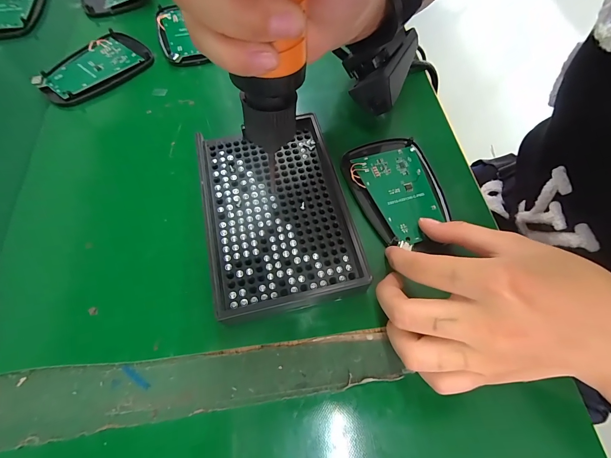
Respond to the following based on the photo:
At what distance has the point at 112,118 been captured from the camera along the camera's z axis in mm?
258

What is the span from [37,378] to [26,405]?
1.3cm

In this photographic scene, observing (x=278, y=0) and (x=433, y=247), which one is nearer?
(x=278, y=0)

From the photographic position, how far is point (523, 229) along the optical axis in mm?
257

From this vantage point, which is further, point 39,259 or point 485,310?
point 39,259

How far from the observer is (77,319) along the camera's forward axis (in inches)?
7.34

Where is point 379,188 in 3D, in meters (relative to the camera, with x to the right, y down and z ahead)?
(0.054, -0.029, 0.220)

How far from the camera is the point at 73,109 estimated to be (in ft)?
0.867

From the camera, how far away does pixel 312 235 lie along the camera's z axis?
0.641ft

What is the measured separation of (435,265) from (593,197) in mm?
154

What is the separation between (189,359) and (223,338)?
21 millimetres

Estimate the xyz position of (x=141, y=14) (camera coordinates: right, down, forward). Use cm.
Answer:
(-17.9, -23.5, 33.0)

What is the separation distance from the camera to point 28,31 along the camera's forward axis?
1.035 feet

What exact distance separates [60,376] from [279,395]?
0.412 feet

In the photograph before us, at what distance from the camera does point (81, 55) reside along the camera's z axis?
0.284m

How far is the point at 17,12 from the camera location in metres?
0.320

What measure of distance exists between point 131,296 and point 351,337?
14.0 cm

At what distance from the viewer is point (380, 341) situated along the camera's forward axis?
18.1 centimetres

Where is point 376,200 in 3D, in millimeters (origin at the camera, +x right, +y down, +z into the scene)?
(51, -21, 216)

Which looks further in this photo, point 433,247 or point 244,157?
point 244,157

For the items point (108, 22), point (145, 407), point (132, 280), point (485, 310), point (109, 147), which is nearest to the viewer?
point (485, 310)

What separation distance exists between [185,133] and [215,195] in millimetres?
80

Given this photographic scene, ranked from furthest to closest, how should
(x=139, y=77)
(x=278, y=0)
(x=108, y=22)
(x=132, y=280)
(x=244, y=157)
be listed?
(x=108, y=22), (x=139, y=77), (x=244, y=157), (x=132, y=280), (x=278, y=0)
